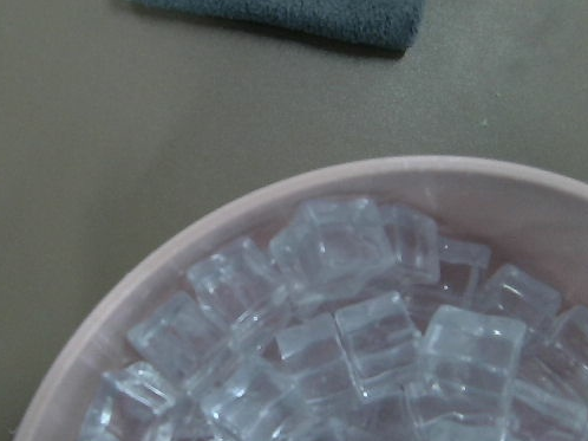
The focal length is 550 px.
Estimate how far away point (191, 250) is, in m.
0.16
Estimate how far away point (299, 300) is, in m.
0.17
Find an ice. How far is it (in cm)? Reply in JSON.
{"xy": [378, 331], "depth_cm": 16.9}
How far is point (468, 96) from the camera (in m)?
0.23
